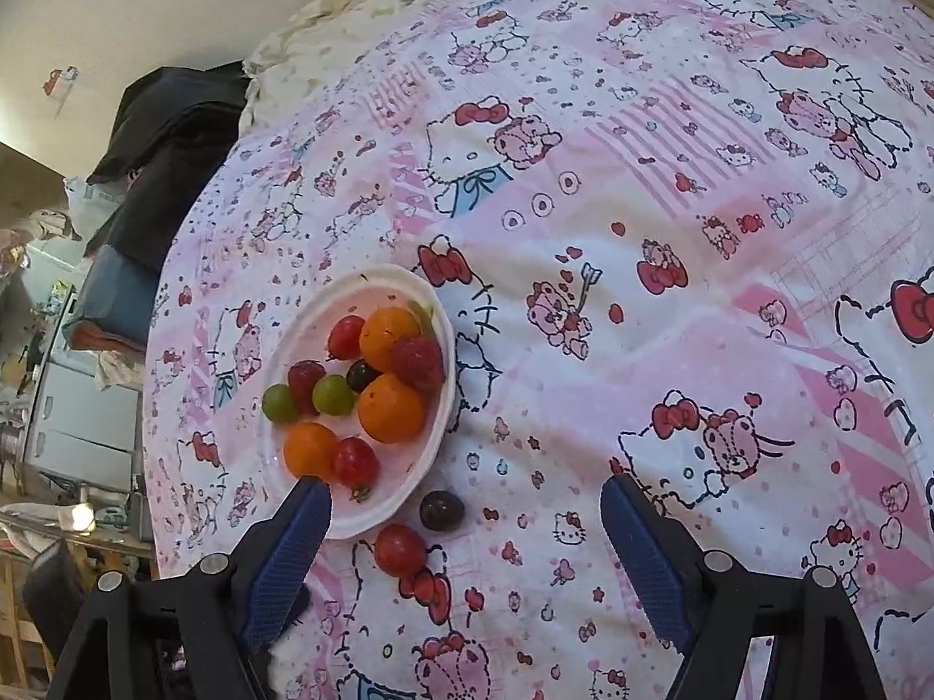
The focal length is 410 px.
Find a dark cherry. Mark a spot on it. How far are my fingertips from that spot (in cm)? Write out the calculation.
Where the fingertips would meet: at (468, 484), depth ≈ 12.9 cm
Dark cherry: at (443, 509), depth ≈ 21.7 cm
Ahead = object depth - fingertip depth = 21.7 - 12.9 = 8.8 cm
Right of the fingertips ≈ -1.3 cm
Down from the fingertips ≈ 4.0 cm
Straight-line distance = √(ahead² + right² + down²) = √(8.8² + (-1.3)² + 4.0²) = 9.8 cm
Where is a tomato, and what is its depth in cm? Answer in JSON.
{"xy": [399, 545], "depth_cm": 21.6}
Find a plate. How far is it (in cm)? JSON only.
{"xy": [373, 288], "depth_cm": 30.1}
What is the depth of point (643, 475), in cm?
15.7
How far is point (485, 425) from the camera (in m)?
0.22
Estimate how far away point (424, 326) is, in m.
0.27
